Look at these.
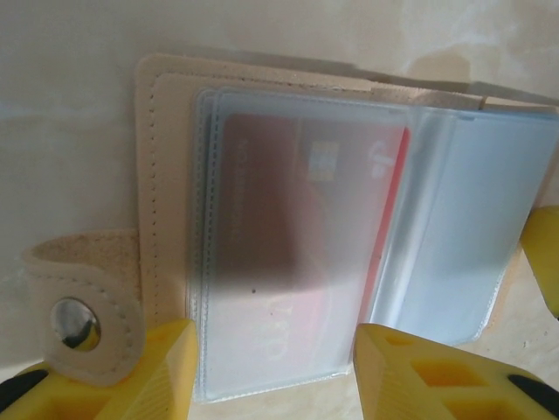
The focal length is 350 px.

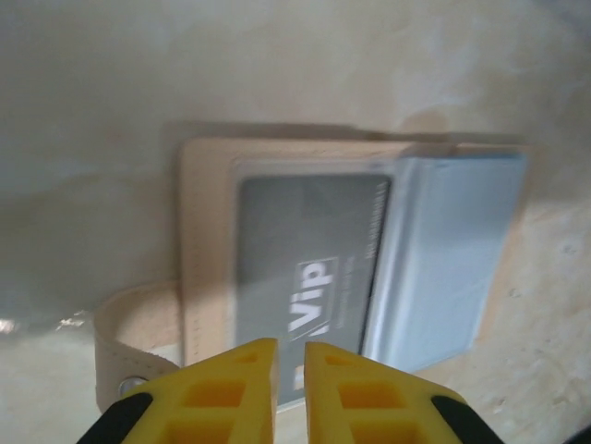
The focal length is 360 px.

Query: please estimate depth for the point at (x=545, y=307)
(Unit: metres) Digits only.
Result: 0.229
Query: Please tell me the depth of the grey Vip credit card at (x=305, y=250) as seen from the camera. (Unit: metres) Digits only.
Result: 0.117
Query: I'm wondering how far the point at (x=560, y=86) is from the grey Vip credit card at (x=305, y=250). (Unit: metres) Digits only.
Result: 0.145
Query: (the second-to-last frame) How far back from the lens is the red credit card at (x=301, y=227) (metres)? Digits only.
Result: 0.097
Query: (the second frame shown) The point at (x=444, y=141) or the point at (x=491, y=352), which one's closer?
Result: point at (x=444, y=141)
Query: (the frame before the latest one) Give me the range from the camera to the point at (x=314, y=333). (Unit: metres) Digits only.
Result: 0.115
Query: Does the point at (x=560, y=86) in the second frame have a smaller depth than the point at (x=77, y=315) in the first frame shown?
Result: No
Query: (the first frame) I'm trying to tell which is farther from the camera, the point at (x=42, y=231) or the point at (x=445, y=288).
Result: point at (x=445, y=288)
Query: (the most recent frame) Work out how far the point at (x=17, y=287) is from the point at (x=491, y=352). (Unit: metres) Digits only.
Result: 0.234
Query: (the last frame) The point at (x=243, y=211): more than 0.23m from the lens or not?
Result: No
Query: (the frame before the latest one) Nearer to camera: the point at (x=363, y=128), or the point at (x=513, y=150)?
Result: point at (x=363, y=128)
